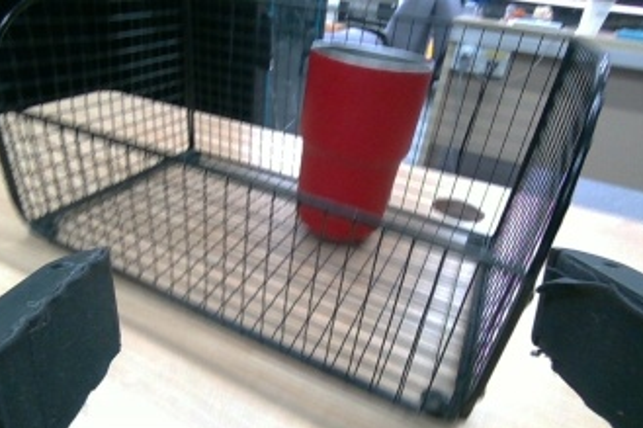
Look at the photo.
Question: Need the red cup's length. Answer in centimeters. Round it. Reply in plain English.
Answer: The overall length of the red cup works out to 15 cm.

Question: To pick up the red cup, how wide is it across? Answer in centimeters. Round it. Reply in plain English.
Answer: The span of the red cup from edge to edge is 7 cm.

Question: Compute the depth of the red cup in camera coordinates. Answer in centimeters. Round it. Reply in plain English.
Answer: From the lens, the red cup is about 26 cm away.

